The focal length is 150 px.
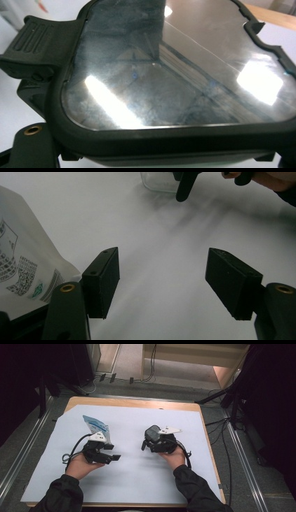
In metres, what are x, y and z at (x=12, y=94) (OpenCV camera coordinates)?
(-0.167, 0.013, 0.186)

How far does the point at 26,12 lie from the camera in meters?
0.176

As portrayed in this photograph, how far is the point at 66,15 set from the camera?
28.9 centimetres

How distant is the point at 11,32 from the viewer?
10.44 inches

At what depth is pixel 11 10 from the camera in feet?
0.553

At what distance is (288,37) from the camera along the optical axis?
212mm

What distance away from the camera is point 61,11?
0.993 feet

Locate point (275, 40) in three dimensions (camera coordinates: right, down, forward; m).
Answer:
(0.178, -0.061, 0.210)

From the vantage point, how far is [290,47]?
20.1cm

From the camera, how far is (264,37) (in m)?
0.215

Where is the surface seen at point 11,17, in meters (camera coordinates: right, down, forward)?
(-0.158, -0.077, 0.175)

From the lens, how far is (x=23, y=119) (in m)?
0.164
